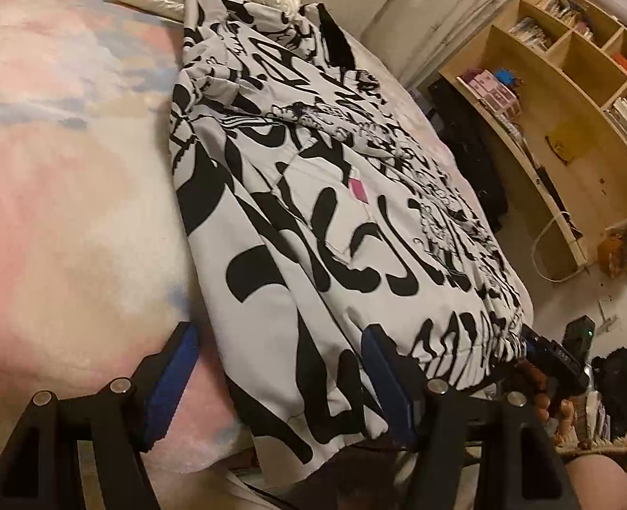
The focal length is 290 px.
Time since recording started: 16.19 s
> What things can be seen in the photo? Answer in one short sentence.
A patterned garment on a pastel bed, black grippers, wooden shelves with items on them, a white cable and part of a person's hand are in view.
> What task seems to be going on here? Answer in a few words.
Folding or arranging a garment
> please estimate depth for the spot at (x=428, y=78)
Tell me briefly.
Seen from the camera, the spot at (x=428, y=78) lies at a depth of 1.626 meters.
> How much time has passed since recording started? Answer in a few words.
16.19 seconds
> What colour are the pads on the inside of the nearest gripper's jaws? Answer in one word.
Blue
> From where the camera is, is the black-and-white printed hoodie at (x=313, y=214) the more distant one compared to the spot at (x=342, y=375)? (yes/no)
yes
